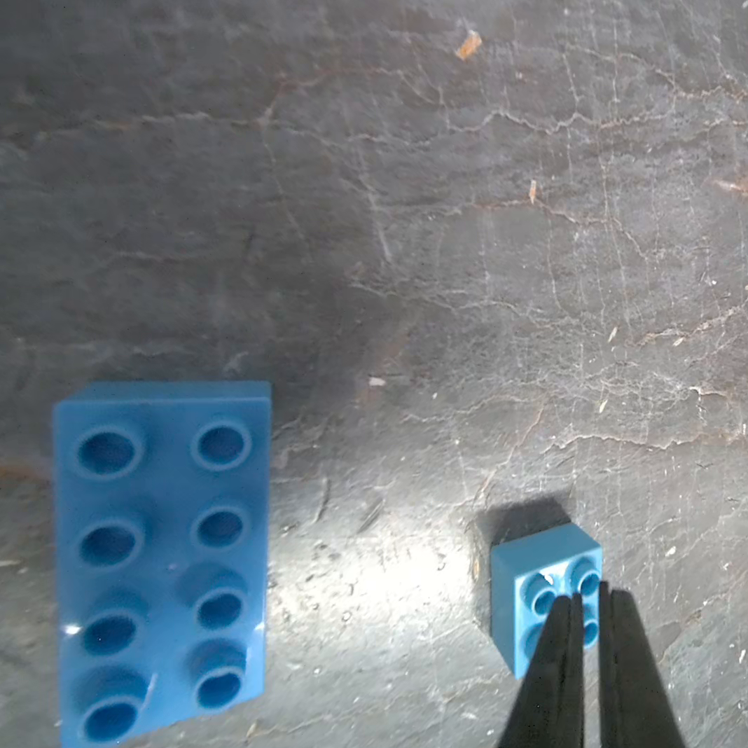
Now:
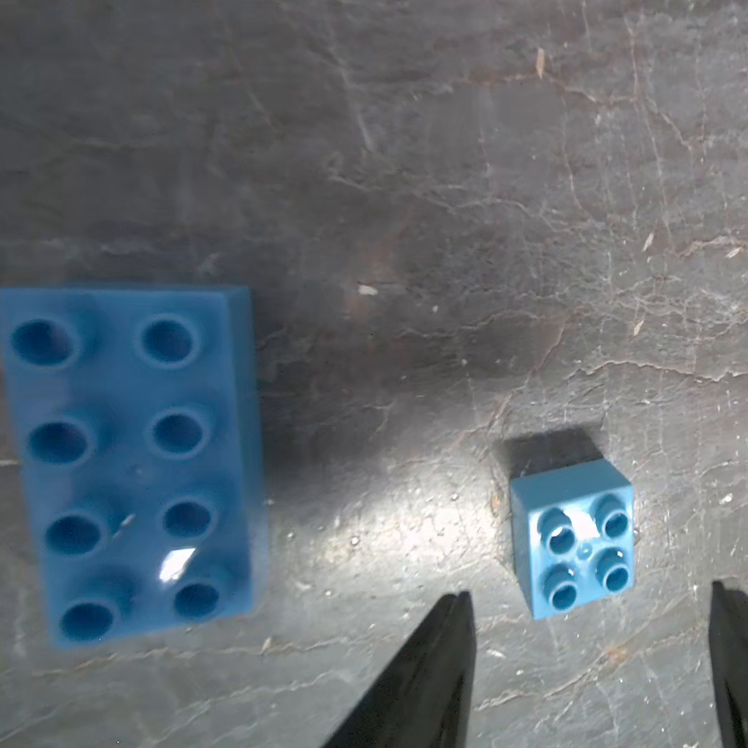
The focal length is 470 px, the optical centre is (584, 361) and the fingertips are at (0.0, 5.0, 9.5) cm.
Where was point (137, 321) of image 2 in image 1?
[197, 428]
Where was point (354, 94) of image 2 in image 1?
[378, 215]
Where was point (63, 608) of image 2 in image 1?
[86, 710]
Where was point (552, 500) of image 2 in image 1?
[534, 565]
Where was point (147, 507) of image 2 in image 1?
[179, 601]
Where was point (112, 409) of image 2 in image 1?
[157, 510]
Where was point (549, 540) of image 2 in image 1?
[534, 603]
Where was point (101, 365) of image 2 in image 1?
[152, 469]
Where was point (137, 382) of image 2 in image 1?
[186, 483]
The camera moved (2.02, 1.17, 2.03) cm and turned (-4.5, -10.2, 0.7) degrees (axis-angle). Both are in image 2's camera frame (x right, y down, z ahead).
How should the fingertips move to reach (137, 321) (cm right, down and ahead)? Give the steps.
In image 1: (197, 428)
Lens distortion: small
Without the rotation = (197, 428) rotated by (4.5, 10.2, -0.7) degrees = (323, 389)
Disparity in x = 323 - 137 = 186 px
Pixels from centre = 323 - 584 = -261 px
Depth = (focal length * move right - pixels from centre * move ahead) / disparity = (470 * 2.02 - (-261) * 2.03) / 186 = (949.4 - (-529.83)) / 186 = 1479.23 / 186 = 8.0 cm
Right of the camera = (x - centre x) * depth / focal length = (137 - 584) * 8.0 / 470 = -7.6 cm
Down from the camera = (y - centre y) * depth / focal length = (321 - 361) * 8.0 / 470 = -0.7 cm
From the fingertips = (right, down, depth) - fingertips = (-7.6, -0.7, 8.0) - (0.0, 5.0, 9.5) = (-7.6, -5.7, -1.5) cm
Would closing now pinch that exact spot? no
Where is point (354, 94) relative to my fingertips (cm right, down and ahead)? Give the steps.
In image 1: (378, 215)
Lens distortion: small
Without the rotation = (378, 215) rotated by (4.5, 10.2, -0.7) degrees = (466, 185)
Disparity in x = 466 - 354 = 112 px
Pixels from centre = 466 - 584 = -118 px
Depth = (focal length * move right - pixels from centre * move ahead) / disparity = (470 * 2.02 - (-118) * 2.03) / 112 = (949.4 - (-239.54)) / 112 = 1188.94 / 112 = 10.6 cm
Right of the camera ~ -5.2 cm
Down from the camera ~ -5.7 cm
From the fingertips = (right, down, depth) - fingertips = (-5.2, -5.7, 10.6) - (0.0, 5.0, 9.5) = (-5.2, -10.7, 1.1) cm
Would closing now pinch that exact spot? no
